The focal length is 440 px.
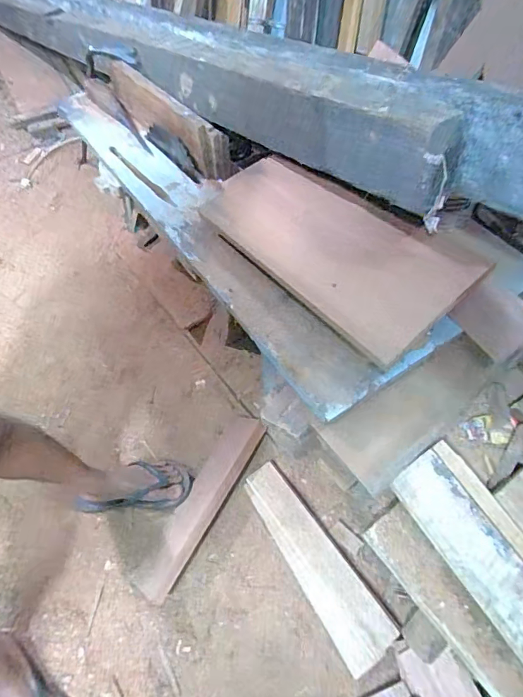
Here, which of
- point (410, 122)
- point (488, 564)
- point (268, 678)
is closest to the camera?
point (410, 122)

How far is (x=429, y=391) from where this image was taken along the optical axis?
2.297ft

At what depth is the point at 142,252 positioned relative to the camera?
1383 mm

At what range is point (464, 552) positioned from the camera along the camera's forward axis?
0.609 metres

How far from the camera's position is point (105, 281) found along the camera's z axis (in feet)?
4.690

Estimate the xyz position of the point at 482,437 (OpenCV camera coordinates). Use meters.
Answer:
(0.352, 0.141, 0.704)

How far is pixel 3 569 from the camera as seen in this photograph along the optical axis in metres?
1.025

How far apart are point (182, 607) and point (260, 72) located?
1.060 metres

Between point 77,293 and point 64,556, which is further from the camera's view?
point 77,293

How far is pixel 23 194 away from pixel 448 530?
1903mm

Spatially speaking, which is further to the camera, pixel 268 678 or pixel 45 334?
pixel 45 334

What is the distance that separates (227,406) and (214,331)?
0.212 meters

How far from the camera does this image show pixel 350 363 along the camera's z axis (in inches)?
26.09

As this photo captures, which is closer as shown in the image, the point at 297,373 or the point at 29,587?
the point at 297,373

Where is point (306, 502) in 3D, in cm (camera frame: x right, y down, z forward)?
(10.9, 37.3, 107.1)

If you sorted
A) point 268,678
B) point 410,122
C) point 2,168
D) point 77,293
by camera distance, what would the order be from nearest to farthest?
point 410,122, point 268,678, point 77,293, point 2,168

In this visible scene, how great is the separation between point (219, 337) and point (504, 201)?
31.53 inches

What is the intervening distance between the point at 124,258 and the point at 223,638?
3.571 feet

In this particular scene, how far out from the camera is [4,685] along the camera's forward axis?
0.853 metres

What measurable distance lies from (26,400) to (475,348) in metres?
1.155

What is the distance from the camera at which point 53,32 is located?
60.40 inches

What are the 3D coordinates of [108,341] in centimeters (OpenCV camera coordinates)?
(-46.4, -2.0, 134.6)

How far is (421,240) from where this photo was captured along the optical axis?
0.659m
